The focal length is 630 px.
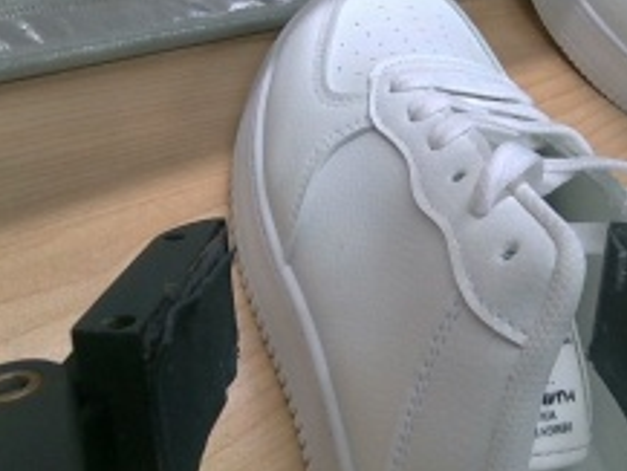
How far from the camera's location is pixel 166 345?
0.259 feet

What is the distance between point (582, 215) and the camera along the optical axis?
164mm

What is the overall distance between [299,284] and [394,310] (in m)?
0.043

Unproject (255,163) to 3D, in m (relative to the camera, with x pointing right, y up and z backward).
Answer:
(-0.018, 0.023, -0.209)

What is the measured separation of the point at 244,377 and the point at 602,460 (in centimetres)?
10.9

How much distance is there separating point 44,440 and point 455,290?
81 mm

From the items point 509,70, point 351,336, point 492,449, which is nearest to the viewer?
point 492,449

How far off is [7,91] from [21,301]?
8.2cm

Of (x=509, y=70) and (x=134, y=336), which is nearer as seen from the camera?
(x=134, y=336)

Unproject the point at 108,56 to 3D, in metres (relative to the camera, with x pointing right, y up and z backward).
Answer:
(-0.076, 0.067, -0.248)

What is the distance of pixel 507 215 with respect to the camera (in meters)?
0.126

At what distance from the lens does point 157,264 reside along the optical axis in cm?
9.2

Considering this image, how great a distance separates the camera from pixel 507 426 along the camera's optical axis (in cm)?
10.9

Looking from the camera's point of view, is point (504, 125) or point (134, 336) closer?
point (134, 336)

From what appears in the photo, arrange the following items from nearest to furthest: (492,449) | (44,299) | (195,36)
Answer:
(492,449)
(44,299)
(195,36)

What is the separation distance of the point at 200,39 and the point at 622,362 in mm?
222

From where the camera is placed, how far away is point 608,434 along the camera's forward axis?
166 mm

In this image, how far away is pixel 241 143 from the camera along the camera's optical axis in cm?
22.8

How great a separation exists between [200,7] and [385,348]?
193 millimetres

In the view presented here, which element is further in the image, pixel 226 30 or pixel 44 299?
pixel 226 30

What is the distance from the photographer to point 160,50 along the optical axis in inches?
10.24

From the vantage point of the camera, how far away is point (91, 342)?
0.076m

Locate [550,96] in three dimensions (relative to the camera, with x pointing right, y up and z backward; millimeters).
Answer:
(128, 75, -332)
